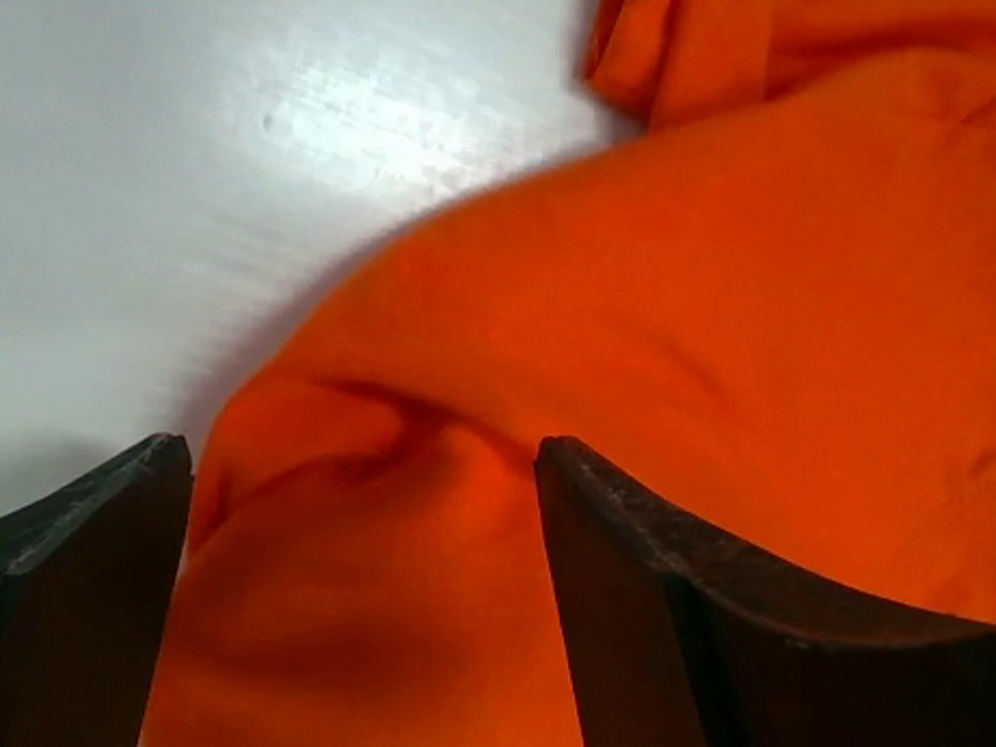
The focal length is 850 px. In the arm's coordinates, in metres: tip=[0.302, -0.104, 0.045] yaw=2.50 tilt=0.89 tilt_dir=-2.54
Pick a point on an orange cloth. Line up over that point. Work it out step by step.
Orange cloth: pixel (798, 303)
Where the gripper would land: (320, 434)
Error right in the image ≈ 0.124 m
Error up in the image ≈ 0.025 m
Image right, in the arm's axes = (cos(yaw), sin(yaw)) = (cos(2.50), sin(2.50)) = (-0.801, 0.598)
Image up, in the arm's axes = (-sin(yaw), cos(yaw)) = (-0.598, -0.801)
Move = error right × image right + error up × image up = 0.124 × (-0.801, 0.598) + 0.025 × (-0.598, -0.801) = (-0.114, 0.054) m
Target = tip + move = (0.302, -0.104) + (-0.114, 0.054) = (0.188, -0.050) m
Length of the move = √((-0.114)² + 0.054²) = 0.126 m
Lined up before moving (within 0.02 m)? 0.126 ≥ 0.02, so no
